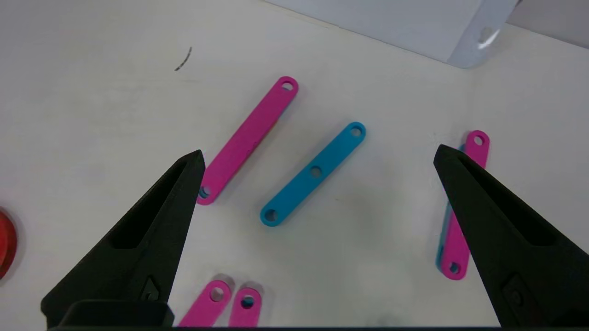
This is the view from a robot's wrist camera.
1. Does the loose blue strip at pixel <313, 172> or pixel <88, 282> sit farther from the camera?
the loose blue strip at pixel <313, 172>
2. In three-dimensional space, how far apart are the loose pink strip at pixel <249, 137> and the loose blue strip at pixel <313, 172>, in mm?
approximately 59 millimeters
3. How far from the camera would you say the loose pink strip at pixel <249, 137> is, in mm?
approximately 240 millimeters
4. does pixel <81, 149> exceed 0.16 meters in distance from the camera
yes
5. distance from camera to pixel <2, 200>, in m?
approximately 0.22 meters
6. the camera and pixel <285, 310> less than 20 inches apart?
yes
